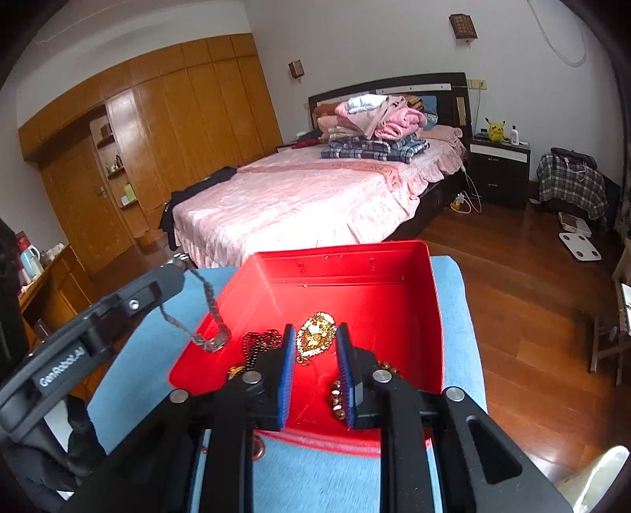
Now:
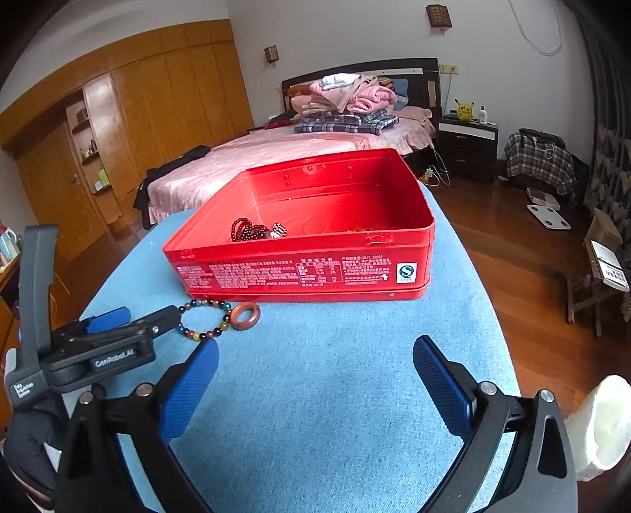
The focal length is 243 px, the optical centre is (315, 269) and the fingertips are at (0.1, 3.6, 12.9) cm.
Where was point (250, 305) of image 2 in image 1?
[256, 439]
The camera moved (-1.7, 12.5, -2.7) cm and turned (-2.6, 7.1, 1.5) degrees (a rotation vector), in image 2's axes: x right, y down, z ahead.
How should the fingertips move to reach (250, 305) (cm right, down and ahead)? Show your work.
Same point in image 1: (256, 439)
Lens distortion: too large to triangulate
Depth: about 21.0 cm
Right of the camera: about -5.8 cm
Down from the camera: about 3.2 cm
From the fingertips = (right, down, depth) - fingertips = (-5.8, 3.2, 21.0) - (0.1, 3.6, 12.9) = (-5.9, -0.4, 8.1) cm
Between the fingers? no
